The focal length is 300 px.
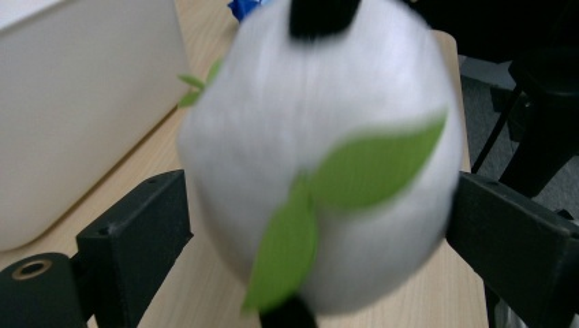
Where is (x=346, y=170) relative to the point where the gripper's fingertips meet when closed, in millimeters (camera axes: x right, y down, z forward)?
(5, -6, -37)

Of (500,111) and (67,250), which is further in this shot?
(500,111)

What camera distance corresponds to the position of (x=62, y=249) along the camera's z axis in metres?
0.236

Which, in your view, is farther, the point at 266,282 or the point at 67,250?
the point at 67,250

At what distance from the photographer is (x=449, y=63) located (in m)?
0.398

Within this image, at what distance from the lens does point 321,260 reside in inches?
3.34

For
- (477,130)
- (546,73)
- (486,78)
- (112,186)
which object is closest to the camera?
(112,186)

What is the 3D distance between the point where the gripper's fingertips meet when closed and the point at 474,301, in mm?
193

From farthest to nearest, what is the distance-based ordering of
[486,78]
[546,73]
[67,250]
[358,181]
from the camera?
[486,78], [546,73], [67,250], [358,181]

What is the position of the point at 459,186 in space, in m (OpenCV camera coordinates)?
(0.053, 0.007, 0.091)

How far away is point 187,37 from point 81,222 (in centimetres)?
28.3

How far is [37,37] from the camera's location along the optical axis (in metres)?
0.176

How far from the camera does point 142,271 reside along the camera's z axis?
0.071 meters

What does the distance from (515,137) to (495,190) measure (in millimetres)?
1396

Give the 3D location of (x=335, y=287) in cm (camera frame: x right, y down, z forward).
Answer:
(1.4, 3.7, 8.8)

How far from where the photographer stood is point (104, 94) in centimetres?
23.5

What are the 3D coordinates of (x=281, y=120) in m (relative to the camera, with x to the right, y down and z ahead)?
(-0.002, -0.012, 0.079)

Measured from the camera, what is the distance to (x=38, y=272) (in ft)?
0.189

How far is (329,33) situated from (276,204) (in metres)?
0.049

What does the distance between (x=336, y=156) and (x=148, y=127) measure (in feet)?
0.887

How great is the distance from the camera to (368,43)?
80 millimetres

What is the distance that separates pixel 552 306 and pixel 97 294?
3.86 inches

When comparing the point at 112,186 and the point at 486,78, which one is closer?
the point at 112,186

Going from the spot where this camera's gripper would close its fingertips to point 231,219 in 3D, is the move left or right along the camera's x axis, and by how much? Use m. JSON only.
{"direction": "left", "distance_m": 0.027}

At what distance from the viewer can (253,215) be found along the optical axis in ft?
0.278

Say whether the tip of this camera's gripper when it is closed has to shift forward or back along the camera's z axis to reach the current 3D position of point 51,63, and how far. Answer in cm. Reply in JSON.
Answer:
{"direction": "forward", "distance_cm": 7.6}

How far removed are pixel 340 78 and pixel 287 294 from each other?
6.0 centimetres
